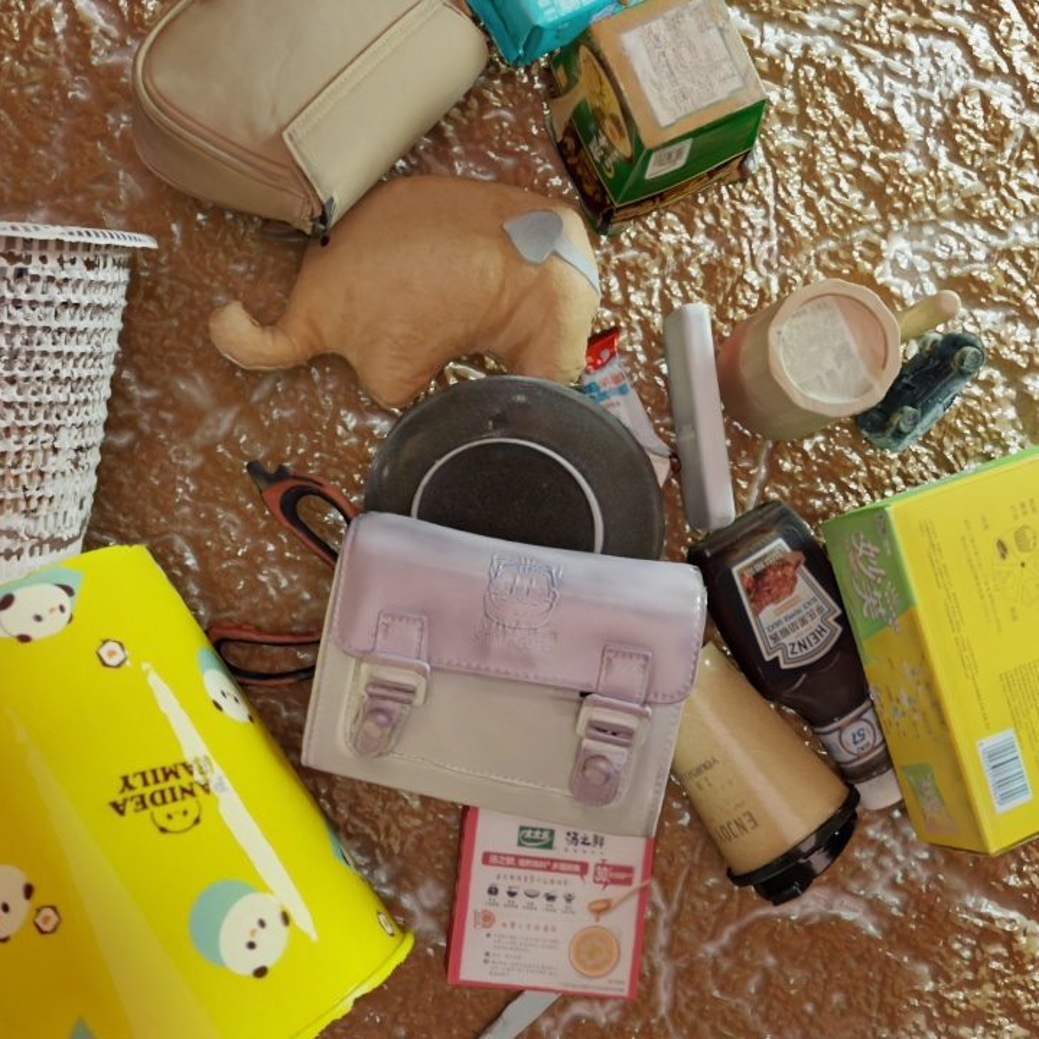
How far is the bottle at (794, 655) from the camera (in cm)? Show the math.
Endpoints: (747, 510), (875, 809)
Real size: about 19.9 cm
Size in the image = sqrt((875 - 747)^2 + (809 - 510)^2) = 325 px
Focal length: about 1320 px
Distance = focal length * real size / size in the image = 1320 * 19.9 / 325 = 80.8 cm
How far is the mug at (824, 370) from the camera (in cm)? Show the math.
Endpoints: (726, 408), (956, 293)
Real size: about 15.3 cm
Size in the image = sqrt((956 - 726)^2 + (408 - 293)^2) = 257 px
Distance = focal length * real size / size in the image = 1320 * 15.3 / 257 = 78.6 cm
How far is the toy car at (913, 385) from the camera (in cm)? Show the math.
Endpoints: (970, 334), (875, 446)
Real size: about 9.2 cm
Size in the image = sqrt((970 - 875)^2 + (446 - 334)^2) = 147 px
Distance = focal length * real size / size in the image = 1320 * 9.2 / 147 = 82.6 cm
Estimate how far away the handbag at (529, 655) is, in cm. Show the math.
Endpoints: (322, 629), (688, 695)
Real size: about 20.3 cm
Size in the image = sqrt((688 - 322)^2 + (695 - 629)^2) = 372 px
Distance = focal length * real size / size in the image = 1320 * 20.3 / 372 = 72.0 cm
